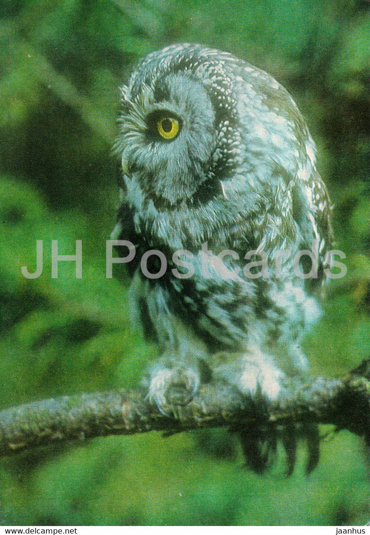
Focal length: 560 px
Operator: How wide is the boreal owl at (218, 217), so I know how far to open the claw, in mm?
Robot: Around 119 mm
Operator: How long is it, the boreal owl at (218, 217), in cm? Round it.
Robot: Around 23 cm
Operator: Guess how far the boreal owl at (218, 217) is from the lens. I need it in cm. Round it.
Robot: Around 31 cm
